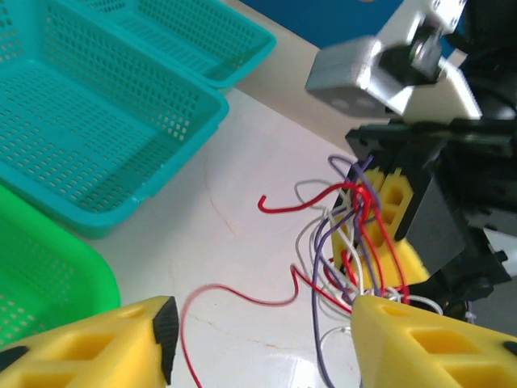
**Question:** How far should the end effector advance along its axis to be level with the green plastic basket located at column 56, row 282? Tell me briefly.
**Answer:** Approximately 143 millimeters.

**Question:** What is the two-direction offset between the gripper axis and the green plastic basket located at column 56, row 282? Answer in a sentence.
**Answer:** You'd move 179 millimeters to the left and 116 millimeters down.

